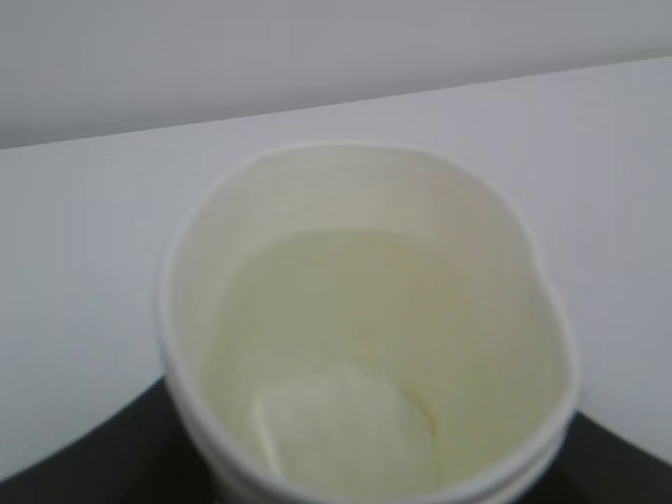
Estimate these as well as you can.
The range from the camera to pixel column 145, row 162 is 28.6 cm.
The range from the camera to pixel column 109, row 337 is 17.9 cm.
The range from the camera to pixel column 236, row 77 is 35.0 cm.
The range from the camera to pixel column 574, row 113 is 33.8 cm.
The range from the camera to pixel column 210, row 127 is 32.6 cm.
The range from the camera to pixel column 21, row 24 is 29.5 cm.
